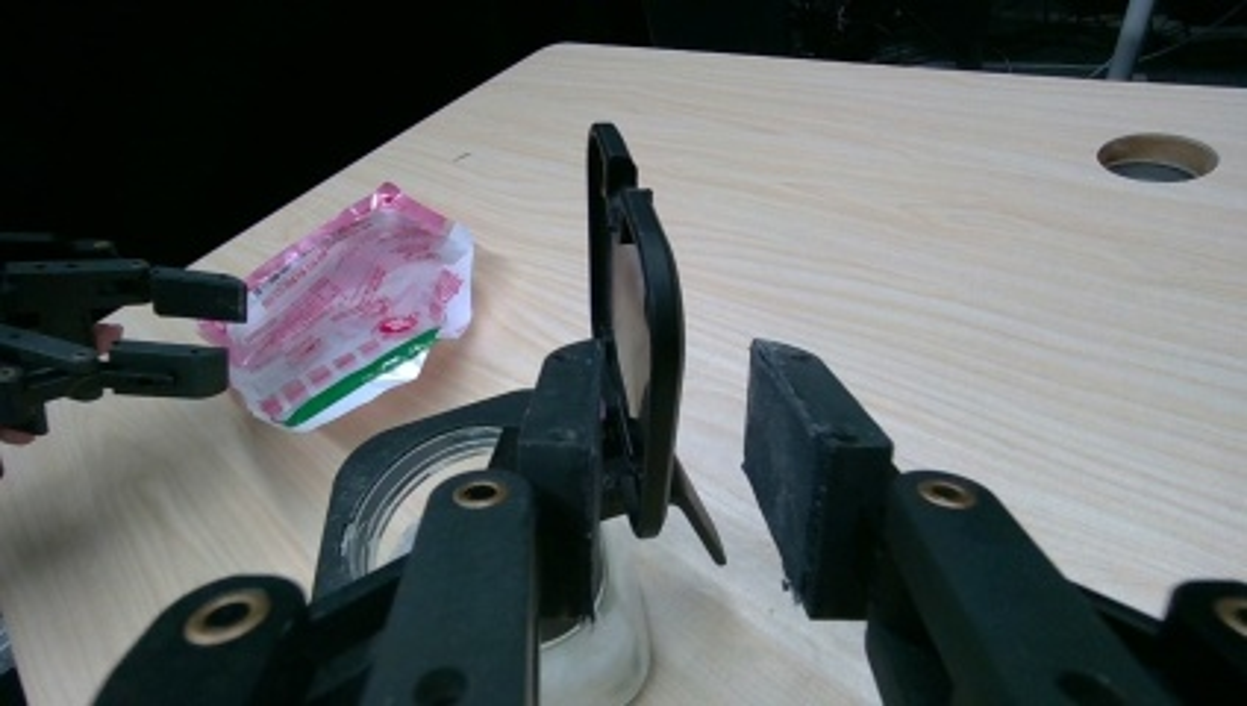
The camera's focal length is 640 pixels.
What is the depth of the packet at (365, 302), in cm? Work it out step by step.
Real span ~ 14.9 cm
Edges: (237, 388), (470, 233)
Span in the image = sqrt((470 - 237)**2 + (388 - 233)**2) = 280 px
Distance = focal length * real span / span in the image = 640 * 14.9 / 280 = 34.1 cm
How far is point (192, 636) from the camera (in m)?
0.054
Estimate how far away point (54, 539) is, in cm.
31.8
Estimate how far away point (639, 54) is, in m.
0.600
